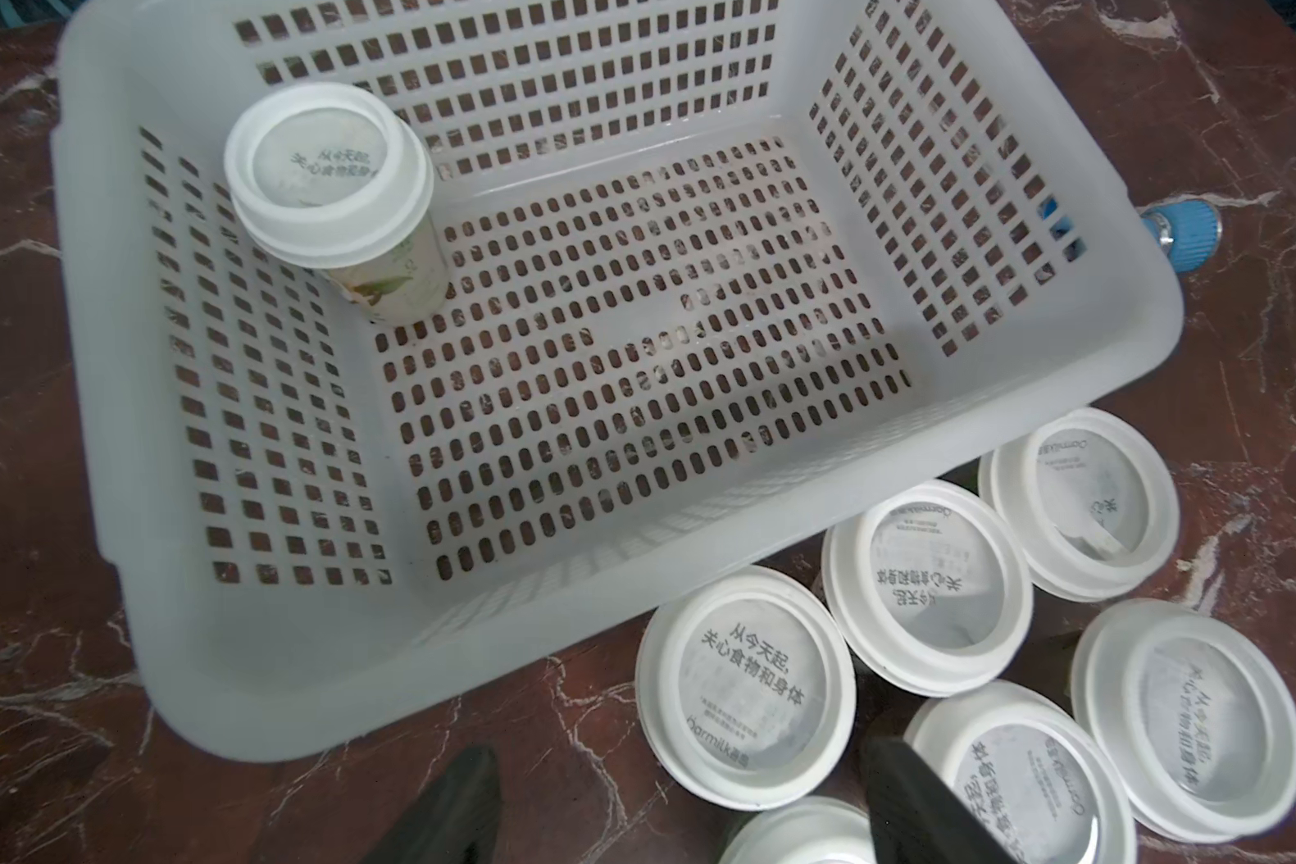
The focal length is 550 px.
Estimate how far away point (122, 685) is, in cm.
22.6
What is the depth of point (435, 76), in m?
0.25
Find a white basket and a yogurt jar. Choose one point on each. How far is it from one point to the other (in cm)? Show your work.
White basket: at (783, 294), depth ~ 30.5 cm
Yogurt jar: at (744, 684), depth ~ 18.5 cm
Difference in the image plane ~ 15.8 cm
Depth difference = 30.5 - 18.5 = 12.0 cm
Straight-line distance = sqrt(difference in the image plane**2 + depth difference**2) = sqrt(15.8**2 + 12.0**2) = 19.8 cm
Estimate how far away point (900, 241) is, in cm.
29.7
